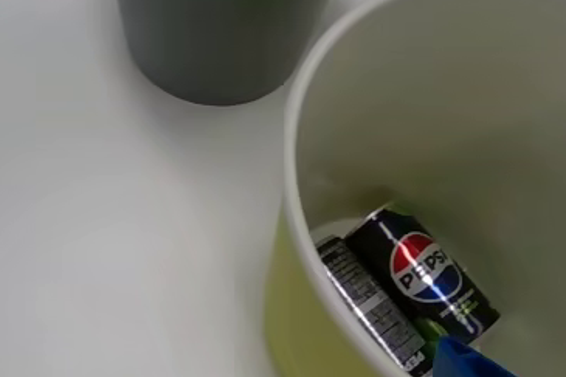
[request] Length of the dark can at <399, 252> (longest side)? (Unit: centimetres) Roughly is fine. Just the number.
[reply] 10
